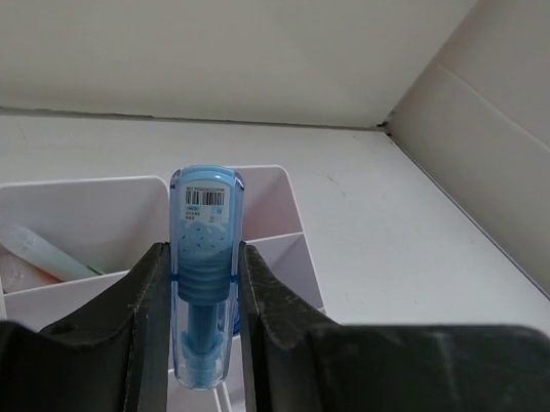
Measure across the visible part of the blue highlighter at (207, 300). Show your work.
Physical size ≈ 8.2 cm
Edge pixels: (207, 166), (207, 388)
Size in the image = 388 − 166 = 222 px
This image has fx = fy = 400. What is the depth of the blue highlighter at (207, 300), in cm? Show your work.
Distance = focal length × physical size / size in the image = 400 × 8.2 / 222 = 14.8 cm
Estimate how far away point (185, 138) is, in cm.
50.9
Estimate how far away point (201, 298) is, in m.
0.14
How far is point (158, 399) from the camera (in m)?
0.10
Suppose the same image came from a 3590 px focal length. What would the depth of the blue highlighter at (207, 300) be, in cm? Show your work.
Distance = focal length × physical size / size in the image = 3590 × 8.2 / 222 = 132.6 cm
